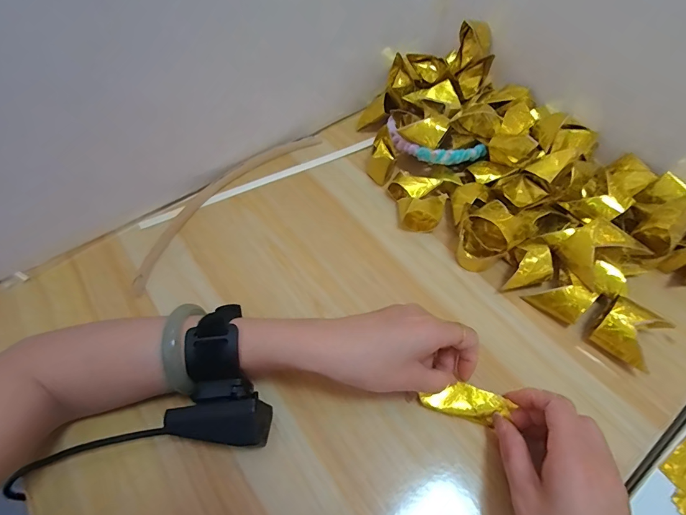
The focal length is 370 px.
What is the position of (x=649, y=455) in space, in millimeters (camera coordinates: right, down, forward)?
(230, 148, 280)

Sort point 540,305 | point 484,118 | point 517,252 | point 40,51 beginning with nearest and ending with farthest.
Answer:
point 40,51, point 540,305, point 517,252, point 484,118

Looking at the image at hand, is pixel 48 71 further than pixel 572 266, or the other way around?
pixel 572 266

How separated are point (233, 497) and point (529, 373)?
251 mm

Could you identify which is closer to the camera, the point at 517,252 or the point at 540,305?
the point at 540,305

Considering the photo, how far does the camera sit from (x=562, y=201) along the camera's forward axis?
38.4 cm

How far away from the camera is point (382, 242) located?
394mm

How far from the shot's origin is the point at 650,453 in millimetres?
280

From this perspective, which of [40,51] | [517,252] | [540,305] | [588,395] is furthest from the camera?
[517,252]

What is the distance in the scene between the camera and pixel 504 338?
332mm

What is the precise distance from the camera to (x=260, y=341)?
255mm

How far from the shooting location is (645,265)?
1.166ft

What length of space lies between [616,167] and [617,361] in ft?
0.653

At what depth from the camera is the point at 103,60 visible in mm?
304

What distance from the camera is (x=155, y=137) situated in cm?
43.1

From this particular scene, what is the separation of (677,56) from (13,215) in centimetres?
71.9

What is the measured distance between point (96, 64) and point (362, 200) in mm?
273

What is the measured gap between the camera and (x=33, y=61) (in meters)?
0.240

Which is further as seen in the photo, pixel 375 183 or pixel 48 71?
pixel 375 183

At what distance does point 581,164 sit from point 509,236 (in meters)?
0.136

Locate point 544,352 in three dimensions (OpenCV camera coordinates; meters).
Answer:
(0.176, 0.083, 0.326)

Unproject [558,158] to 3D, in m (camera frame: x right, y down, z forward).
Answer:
(0.205, -0.094, 0.355)

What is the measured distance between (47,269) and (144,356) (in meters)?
0.204
